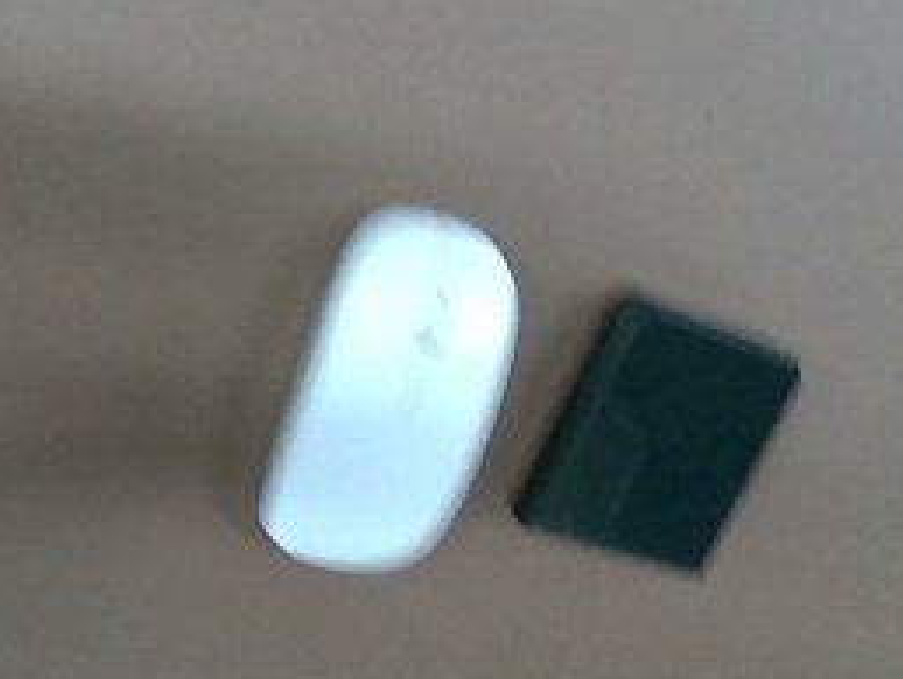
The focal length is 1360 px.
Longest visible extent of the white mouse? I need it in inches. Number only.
4.6
